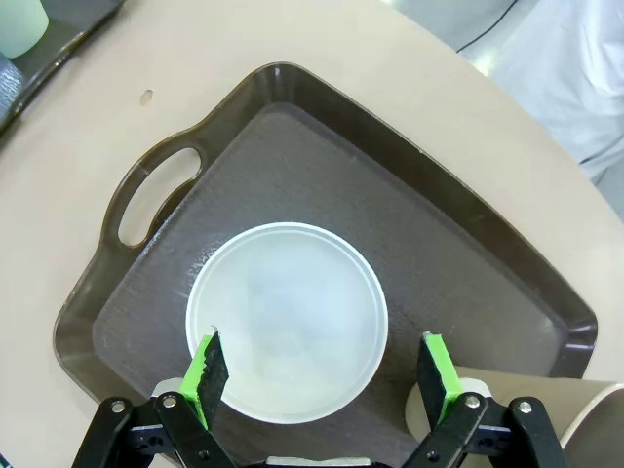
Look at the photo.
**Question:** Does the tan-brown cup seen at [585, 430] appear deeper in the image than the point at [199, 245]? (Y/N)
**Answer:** N

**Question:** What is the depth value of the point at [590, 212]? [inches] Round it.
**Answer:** The range from the camera to the point at [590, 212] is 12 inches.

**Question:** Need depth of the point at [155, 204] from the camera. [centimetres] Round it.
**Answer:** Seen from the camera, the point at [155, 204] lies at a depth of 24 centimetres.

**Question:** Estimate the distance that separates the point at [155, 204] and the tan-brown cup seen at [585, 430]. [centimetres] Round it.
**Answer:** The distance separating the point at [155, 204] and the tan-brown cup seen at [585, 430] is roughly 31 centimetres.

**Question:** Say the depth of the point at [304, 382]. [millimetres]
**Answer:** Along the camera's viewing axis, the point at [304, 382] is 206 millimetres out.

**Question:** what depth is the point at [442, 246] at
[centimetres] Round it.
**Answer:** Measured from the camera, the point at [442, 246] is 27 centimetres away.

